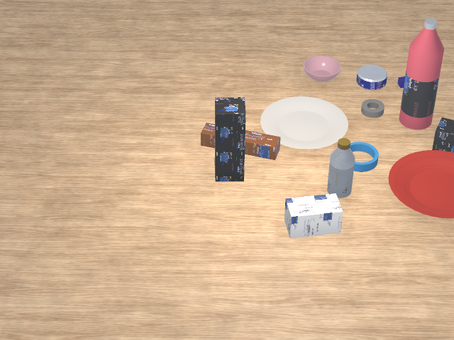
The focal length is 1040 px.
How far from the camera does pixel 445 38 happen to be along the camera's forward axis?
3.127m

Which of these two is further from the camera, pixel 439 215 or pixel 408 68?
pixel 408 68

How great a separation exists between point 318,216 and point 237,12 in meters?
1.030

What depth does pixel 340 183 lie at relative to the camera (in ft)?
8.297

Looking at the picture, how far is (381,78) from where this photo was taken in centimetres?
290.0

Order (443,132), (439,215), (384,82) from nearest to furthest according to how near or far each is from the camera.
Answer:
(439,215) < (443,132) < (384,82)

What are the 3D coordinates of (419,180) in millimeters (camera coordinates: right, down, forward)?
(484, 28, 2606)

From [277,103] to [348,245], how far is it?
1.849ft

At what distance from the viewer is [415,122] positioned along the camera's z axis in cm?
276.1

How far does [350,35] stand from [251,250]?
0.989 metres

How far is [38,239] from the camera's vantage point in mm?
2435

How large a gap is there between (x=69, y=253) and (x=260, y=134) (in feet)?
1.978

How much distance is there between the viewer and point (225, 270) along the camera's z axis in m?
2.361

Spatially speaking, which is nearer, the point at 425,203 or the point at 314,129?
the point at 425,203

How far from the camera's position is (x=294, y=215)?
2.404 m

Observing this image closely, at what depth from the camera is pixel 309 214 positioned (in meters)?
2.408

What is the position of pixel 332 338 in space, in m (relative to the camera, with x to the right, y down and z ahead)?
(0.224, 0.359, 2.209)
